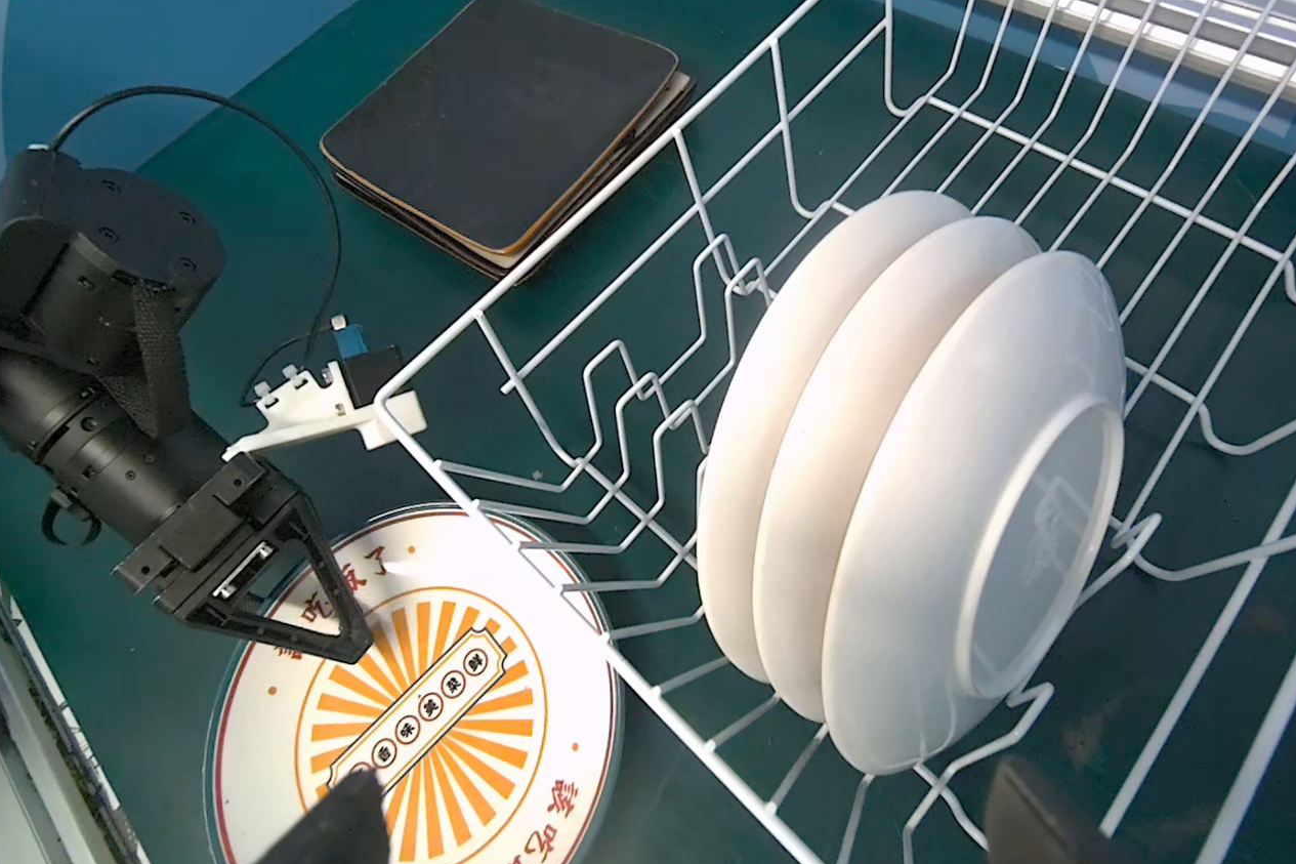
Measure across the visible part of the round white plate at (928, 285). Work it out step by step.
True size ≈ 15.7 cm
Edge pixels: (762, 662), (967, 219)
Apparent size = sqrt((967 - 762)^2 + (662 - 219)^2) = 488 px
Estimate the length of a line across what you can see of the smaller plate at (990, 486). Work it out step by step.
True size ≈ 18.6 cm
Edge pixels: (875, 773), (1087, 259)
Apparent size = sqrt((1087 - 875)^2 + (773 - 259)^2) = 556 px
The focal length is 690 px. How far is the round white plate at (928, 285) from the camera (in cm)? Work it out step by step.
Depth = focal length * true size / apparent size = 690 * 15.7 / 488 = 22.2 cm
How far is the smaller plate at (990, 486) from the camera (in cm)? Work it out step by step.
Depth = focal length * true size / apparent size = 690 * 18.6 / 556 = 23.1 cm
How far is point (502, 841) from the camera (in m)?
0.315
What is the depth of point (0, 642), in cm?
41.8
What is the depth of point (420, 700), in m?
0.355
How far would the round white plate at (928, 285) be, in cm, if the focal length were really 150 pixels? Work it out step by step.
Depth = focal length * true size / apparent size = 150 * 15.7 / 488 = 4.8 cm
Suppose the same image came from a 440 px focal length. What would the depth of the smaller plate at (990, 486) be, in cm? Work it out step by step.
Depth = focal length * true size / apparent size = 440 * 18.6 / 556 = 14.7 cm
